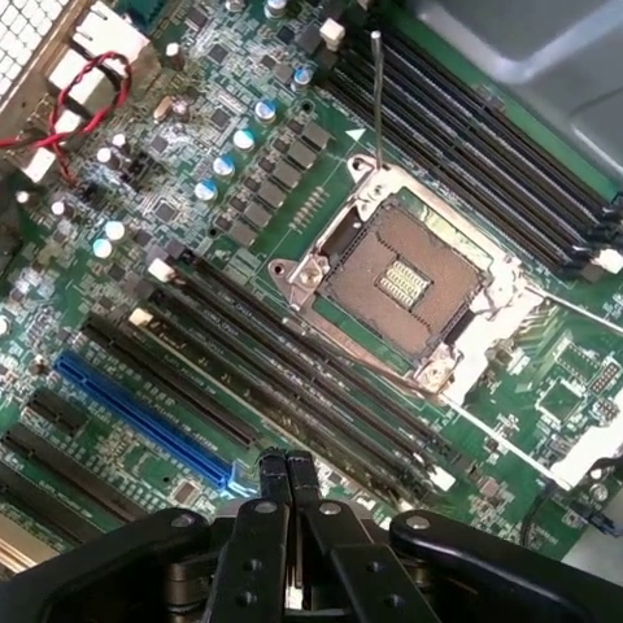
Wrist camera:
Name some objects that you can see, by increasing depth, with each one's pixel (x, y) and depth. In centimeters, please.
black PCIe slot: [403, 134]; 21.2 cm
black PCIe slot: [530, 152]; 21.3 cm
black PCIe slot: [426, 86]; 21.3 cm
black PCIe slot: [97, 330]; 21.4 cm
black PCIe slot: [454, 138]; 21.4 cm
blue PCIe slot: [72, 367]; 21.5 cm
black RAM slot: [43, 403]; 21.7 cm
black RAM slot: [504, 140]; 21.7 cm
black PCIe slot: [18, 438]; 21.8 cm
black RAM slot: [544, 203]; 21.8 cm
metal CPU socket: [399, 278]; 22.2 cm
black PCIe slot: [261, 367]; 22.2 cm
black PCIe slot: [264, 397]; 22.5 cm

